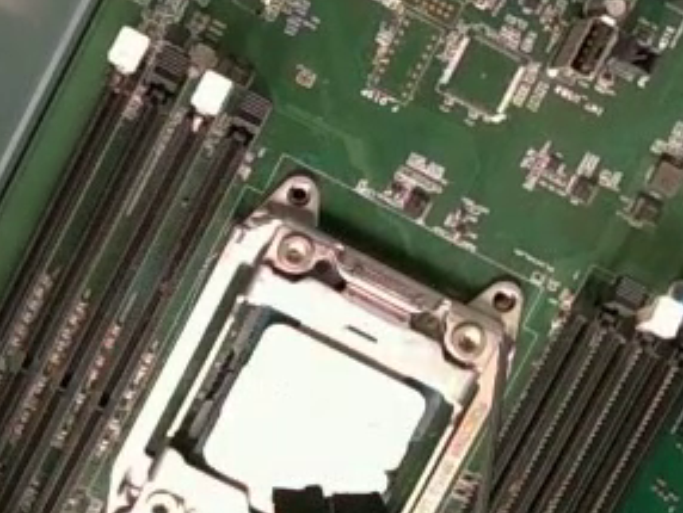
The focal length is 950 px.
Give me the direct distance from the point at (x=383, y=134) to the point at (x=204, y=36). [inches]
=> 1.9 in.
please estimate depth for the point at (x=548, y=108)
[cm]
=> 22.9 cm.
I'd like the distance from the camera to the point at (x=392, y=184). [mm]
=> 228 mm.
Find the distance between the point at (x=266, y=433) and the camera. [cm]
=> 22.7 cm.
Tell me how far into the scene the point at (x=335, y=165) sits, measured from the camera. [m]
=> 0.227 m.
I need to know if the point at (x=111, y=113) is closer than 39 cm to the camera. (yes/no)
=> Yes.
